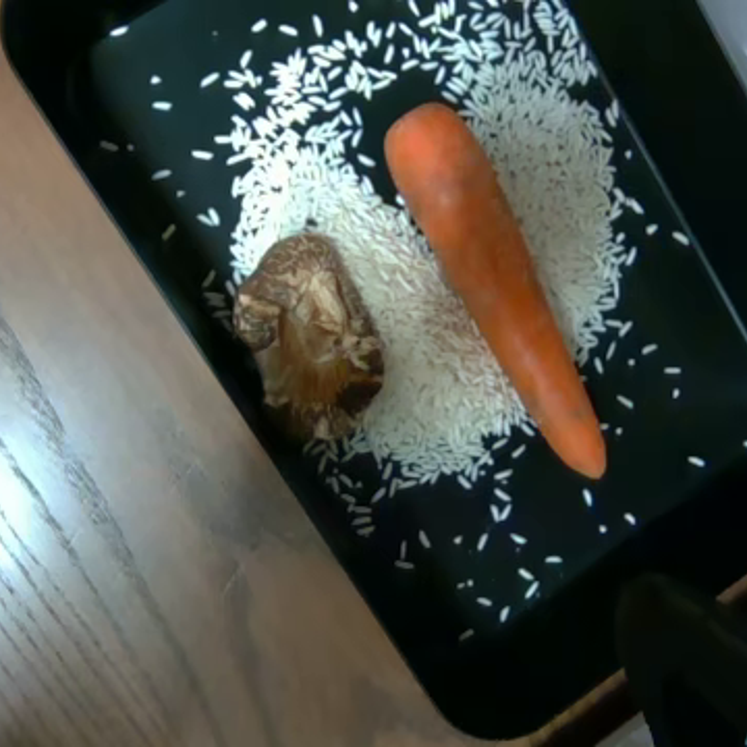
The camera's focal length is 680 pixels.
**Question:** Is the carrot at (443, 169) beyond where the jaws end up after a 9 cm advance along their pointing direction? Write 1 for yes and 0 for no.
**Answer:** 1

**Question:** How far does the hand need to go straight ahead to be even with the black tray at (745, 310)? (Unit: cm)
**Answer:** About 16.6 cm

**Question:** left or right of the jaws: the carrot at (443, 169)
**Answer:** Right

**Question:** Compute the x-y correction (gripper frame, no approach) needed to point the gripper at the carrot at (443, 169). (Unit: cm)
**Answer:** 4.4 cm to the right, 3.8 cm up

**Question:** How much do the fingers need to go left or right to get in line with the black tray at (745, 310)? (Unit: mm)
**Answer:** 167 mm to the right

